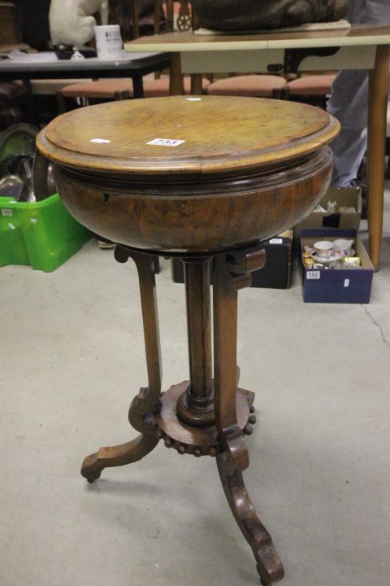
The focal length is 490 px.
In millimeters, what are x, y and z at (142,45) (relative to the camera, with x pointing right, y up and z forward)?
(-177, 833, 1655)

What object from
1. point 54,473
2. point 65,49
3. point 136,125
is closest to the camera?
point 136,125

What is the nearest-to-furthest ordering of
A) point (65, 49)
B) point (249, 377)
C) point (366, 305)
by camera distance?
point (249, 377)
point (366, 305)
point (65, 49)

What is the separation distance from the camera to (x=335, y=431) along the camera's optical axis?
123 centimetres

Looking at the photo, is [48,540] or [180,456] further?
[180,456]

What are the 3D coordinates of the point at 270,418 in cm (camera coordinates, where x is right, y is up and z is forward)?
(19, -33, 128)

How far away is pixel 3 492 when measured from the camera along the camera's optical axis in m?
1.11

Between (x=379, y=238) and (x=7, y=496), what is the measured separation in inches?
58.8

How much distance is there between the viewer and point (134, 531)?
40.1 inches

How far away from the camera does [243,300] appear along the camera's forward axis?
1.79 meters

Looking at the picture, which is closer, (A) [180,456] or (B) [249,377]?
(A) [180,456]

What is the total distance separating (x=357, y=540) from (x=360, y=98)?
6.20 feet

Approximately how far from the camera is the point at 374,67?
162 cm

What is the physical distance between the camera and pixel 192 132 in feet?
2.28

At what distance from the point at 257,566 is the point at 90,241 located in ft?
5.66

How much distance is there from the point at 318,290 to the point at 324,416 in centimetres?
58

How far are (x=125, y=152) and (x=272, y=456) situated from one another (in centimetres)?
84

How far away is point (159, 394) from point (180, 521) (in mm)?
269

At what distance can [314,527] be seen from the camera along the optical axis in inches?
39.6

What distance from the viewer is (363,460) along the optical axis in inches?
45.2

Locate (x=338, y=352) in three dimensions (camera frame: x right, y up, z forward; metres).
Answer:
(0.44, -0.18, 1.51)

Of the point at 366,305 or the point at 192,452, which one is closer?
the point at 192,452

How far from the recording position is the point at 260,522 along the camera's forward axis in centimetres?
93
